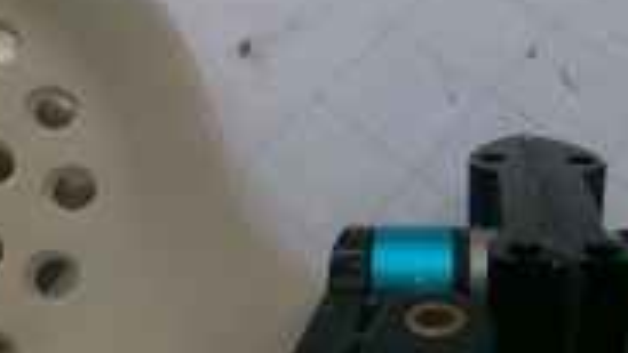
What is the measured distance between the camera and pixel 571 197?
80mm

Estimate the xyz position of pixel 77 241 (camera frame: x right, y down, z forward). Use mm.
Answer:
(-29, 8, 102)

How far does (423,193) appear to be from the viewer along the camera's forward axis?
12.1 centimetres

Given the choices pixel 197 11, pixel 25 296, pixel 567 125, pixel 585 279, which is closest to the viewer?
pixel 585 279

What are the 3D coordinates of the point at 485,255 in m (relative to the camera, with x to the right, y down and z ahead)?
(0.018, 0.008, 0.076)

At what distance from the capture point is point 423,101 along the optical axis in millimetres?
129

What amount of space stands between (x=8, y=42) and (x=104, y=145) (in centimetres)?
1.9

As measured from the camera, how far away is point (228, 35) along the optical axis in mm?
144

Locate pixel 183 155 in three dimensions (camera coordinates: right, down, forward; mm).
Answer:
(-16, -3, 103)

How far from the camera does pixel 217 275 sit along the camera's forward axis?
99mm

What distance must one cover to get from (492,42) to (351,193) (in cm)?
3.8

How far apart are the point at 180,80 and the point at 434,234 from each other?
4.3 cm

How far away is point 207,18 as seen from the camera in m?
0.147

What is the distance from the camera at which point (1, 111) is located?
0.106 m

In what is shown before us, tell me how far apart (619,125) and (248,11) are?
0.072m

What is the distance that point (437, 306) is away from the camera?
69 millimetres

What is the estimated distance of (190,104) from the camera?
104mm

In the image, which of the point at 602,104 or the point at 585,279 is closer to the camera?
the point at 585,279

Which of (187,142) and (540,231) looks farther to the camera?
(187,142)

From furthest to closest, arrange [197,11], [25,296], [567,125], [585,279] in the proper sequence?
[197,11]
[567,125]
[25,296]
[585,279]

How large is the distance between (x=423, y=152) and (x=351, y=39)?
0.028m

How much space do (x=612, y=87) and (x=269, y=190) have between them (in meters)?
0.061

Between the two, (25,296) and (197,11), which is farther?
(197,11)
